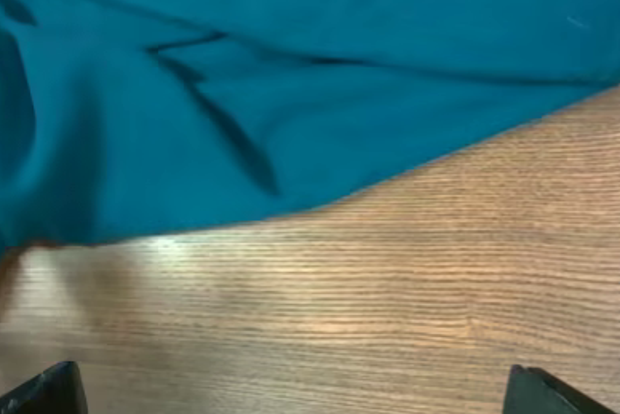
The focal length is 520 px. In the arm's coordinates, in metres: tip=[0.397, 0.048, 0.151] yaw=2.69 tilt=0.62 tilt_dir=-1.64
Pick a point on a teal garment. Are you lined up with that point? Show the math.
Teal garment: pixel (122, 79)
Spot straight below the gripper: (394, 319)
Offset right in the image ~ -0.143 m
Offset up in the image ~ 0.126 m
Image right, in the arm's axes = (cos(yaw), sin(yaw)) = (cos(2.69), sin(2.69)) = (-0.900, 0.436)
Image up, in the arm's axes = (-sin(yaw), cos(yaw)) = (-0.436, -0.900)
Move = offset right * image right + offset up * image up = -0.143 * (-0.900, 0.436) + 0.126 * (-0.436, -0.900) = (0.074, -0.176) m
New position = tip + move = (0.397, 0.048) + (0.074, -0.176) = (0.471, -0.128) m
Distance to move = sqrt(0.074**2 + (-0.176)**2) = 0.191 m
Lined up (within 0.02 m)? 0.191 >= 0.02, so no
